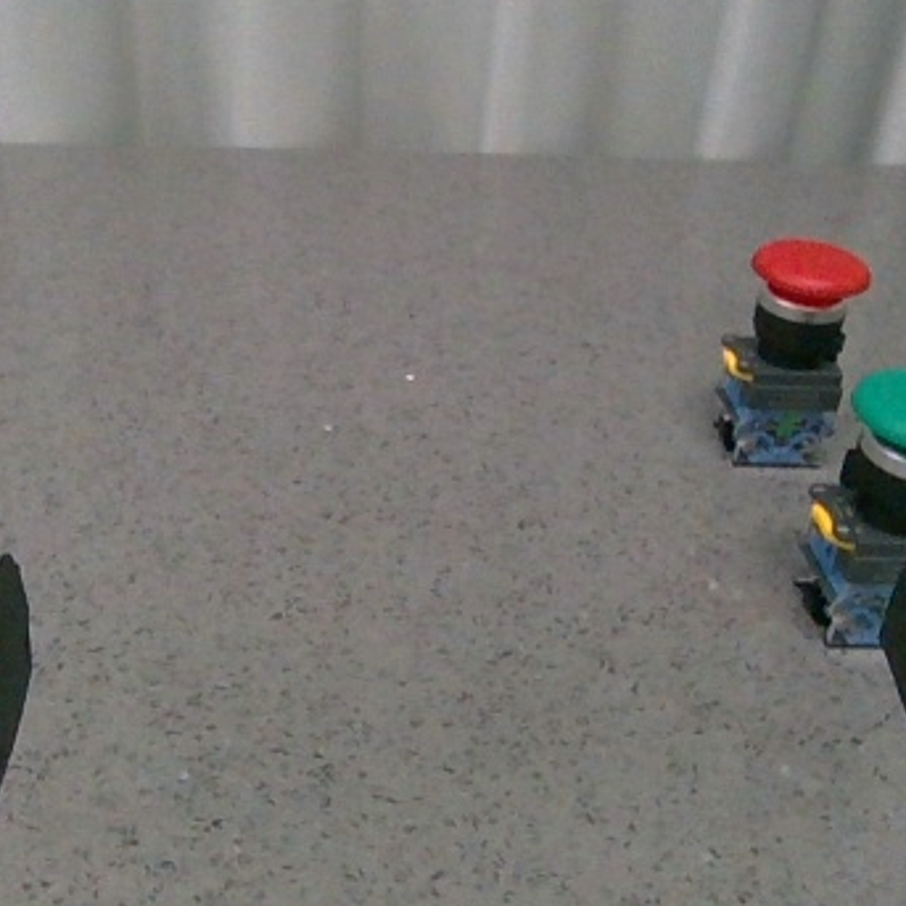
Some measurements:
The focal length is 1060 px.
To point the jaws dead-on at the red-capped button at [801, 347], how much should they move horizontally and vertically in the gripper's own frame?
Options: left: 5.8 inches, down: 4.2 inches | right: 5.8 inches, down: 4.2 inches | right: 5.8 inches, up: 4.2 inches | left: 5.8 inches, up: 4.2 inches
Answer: right: 5.8 inches, down: 4.2 inches
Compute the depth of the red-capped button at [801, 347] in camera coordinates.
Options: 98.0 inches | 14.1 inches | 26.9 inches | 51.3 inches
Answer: 14.1 inches
